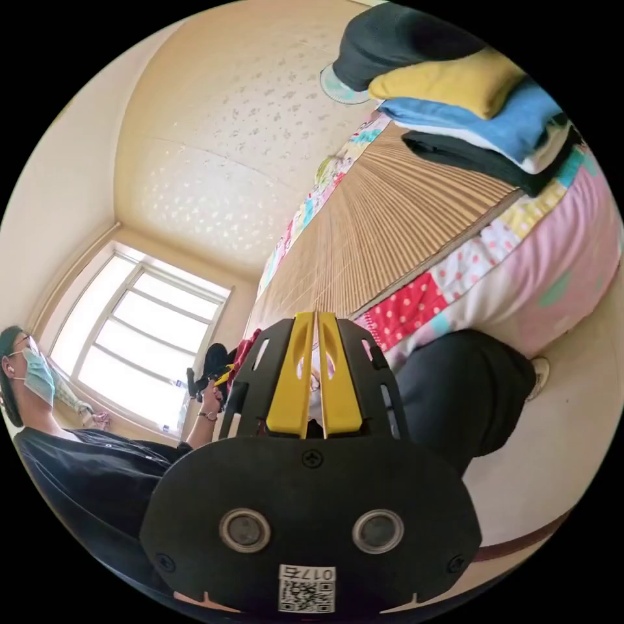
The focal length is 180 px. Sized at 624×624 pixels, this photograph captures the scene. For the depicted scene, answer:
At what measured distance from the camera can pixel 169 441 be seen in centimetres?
117.6

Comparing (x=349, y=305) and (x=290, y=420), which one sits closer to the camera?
(x=290, y=420)

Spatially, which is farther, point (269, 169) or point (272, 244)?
point (272, 244)

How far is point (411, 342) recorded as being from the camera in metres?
0.231

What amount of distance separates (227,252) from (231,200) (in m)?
0.683

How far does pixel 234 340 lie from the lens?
6.416 ft

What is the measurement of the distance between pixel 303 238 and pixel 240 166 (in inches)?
46.94

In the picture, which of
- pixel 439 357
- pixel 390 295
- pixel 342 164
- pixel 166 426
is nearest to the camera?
pixel 439 357

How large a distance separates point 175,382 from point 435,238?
7.270ft

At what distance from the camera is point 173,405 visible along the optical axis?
1418 millimetres

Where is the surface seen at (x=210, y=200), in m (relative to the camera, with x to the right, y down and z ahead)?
(-1.077, -1.249, 1.522)

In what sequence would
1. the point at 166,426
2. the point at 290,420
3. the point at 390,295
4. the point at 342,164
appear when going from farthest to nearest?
the point at 166,426 > the point at 342,164 > the point at 390,295 > the point at 290,420

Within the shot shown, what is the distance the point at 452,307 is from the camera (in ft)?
0.601

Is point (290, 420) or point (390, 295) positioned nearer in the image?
point (290, 420)

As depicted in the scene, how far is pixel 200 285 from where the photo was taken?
2110 mm

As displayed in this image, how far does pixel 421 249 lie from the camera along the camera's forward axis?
0.230 meters

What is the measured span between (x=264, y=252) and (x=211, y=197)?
876 millimetres

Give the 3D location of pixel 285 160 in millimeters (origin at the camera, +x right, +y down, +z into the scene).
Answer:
(-231, -1368, 1219)

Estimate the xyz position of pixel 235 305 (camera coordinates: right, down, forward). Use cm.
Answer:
(-93.5, -15.5, 212.3)

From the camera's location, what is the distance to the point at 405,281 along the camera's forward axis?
0.236m

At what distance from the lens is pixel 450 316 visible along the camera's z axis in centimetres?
18.7

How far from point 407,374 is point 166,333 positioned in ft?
7.704

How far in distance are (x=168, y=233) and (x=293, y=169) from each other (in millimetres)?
1801
